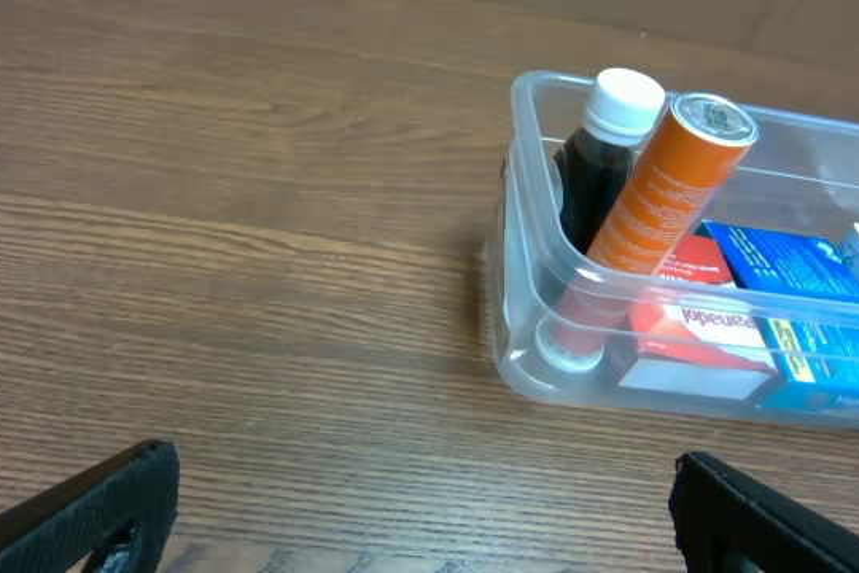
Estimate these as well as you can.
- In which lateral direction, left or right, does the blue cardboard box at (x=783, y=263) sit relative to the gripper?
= right
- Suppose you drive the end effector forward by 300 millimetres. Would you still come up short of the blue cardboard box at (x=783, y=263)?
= Nope
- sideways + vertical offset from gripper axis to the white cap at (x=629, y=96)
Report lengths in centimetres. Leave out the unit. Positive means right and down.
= +8.4, -5.0
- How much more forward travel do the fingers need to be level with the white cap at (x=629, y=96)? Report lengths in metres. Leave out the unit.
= 0.152
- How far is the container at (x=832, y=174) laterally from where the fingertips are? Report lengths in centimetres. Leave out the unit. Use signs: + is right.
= +22.1
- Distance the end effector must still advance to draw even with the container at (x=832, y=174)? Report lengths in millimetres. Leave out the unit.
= 206
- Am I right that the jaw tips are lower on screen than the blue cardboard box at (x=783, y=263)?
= Yep
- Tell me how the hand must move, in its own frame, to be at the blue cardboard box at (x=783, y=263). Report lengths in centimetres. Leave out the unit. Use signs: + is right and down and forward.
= +20.0, +4.1, +19.1
